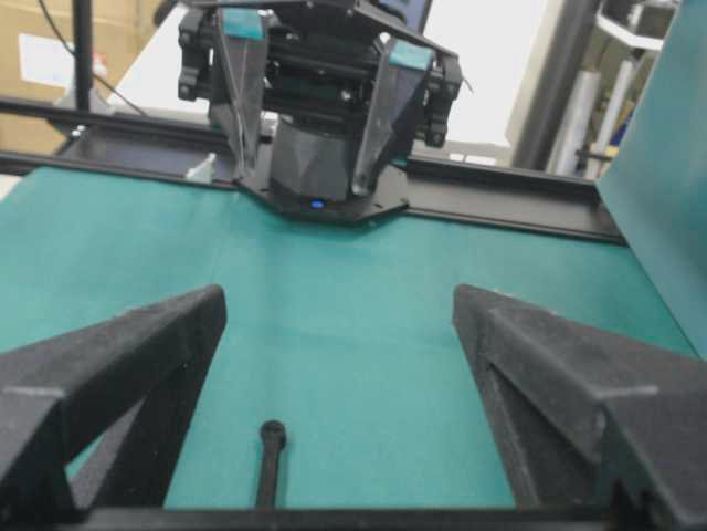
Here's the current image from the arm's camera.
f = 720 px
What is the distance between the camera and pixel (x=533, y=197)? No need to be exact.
970 millimeters

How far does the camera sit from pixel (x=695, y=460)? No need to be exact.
79 millimeters

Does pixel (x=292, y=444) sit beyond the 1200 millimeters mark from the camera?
No

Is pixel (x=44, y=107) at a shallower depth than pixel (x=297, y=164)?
No

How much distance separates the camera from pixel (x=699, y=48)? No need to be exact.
786 millimeters

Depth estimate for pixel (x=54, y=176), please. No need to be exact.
818 millimeters

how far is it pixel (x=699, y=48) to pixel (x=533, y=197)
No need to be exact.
270 millimeters

